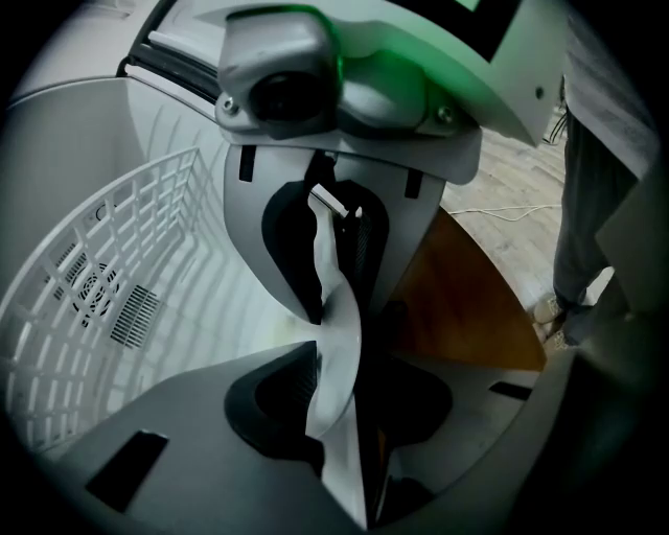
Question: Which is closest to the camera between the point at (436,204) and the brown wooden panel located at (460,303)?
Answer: the point at (436,204)

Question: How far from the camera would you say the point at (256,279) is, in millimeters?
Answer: 301 millimeters

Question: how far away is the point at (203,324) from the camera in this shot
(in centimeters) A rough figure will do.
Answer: 20 centimeters

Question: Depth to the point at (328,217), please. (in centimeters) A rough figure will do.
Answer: 23 centimeters

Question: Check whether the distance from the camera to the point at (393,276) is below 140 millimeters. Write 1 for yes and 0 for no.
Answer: 1

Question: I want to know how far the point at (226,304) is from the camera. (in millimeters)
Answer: 238 millimeters

